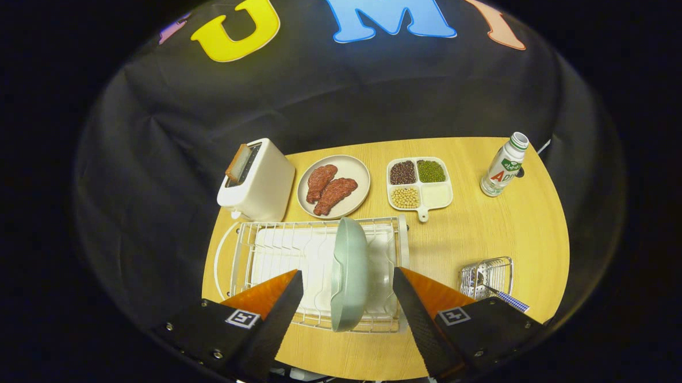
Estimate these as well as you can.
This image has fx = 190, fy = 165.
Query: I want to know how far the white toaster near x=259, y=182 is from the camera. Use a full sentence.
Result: The distance between the lens and the white toaster near x=259, y=182 is 0.414 m.
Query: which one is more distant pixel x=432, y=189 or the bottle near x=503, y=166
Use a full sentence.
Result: Ranking pixel x=432, y=189 and the bottle near x=503, y=166 by depth, the farther comes out as pixel x=432, y=189.
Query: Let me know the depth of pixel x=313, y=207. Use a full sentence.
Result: The distance from the camera to pixel x=313, y=207 comes out to 0.484 m.
